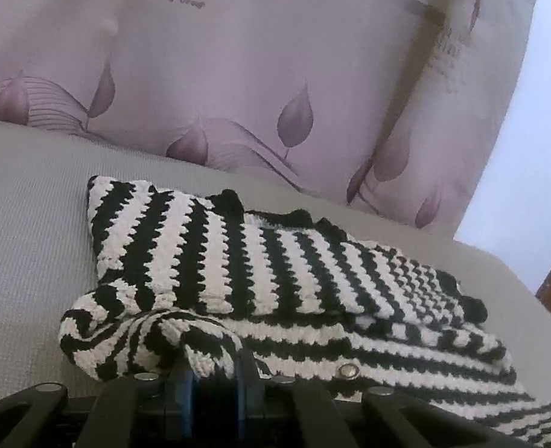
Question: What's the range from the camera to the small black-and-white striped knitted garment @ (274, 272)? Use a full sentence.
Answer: The estimated depth of the small black-and-white striped knitted garment @ (274, 272) from the camera is 0.387 m.

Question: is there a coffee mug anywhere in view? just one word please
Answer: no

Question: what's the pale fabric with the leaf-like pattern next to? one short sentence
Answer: it's next to the plain greyish surface that the striped cloth is lying on.

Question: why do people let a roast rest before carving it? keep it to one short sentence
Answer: resting helps the meat hold onto its juices when it's cut.

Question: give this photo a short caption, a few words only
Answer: folded striped garment near a gripper

